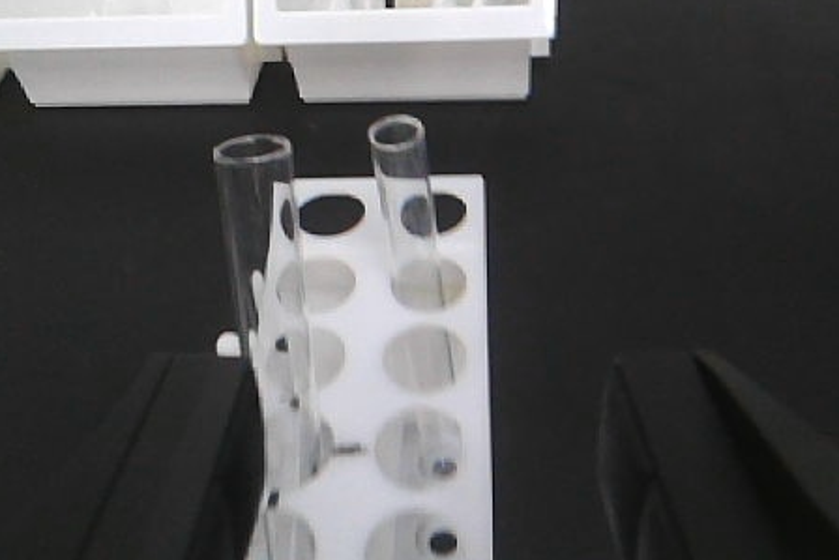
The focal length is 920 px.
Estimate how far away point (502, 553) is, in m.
0.312
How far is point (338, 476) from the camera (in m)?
0.229
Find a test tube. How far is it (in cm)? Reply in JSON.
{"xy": [253, 163], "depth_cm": 20.4}
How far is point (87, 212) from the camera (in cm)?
46.5
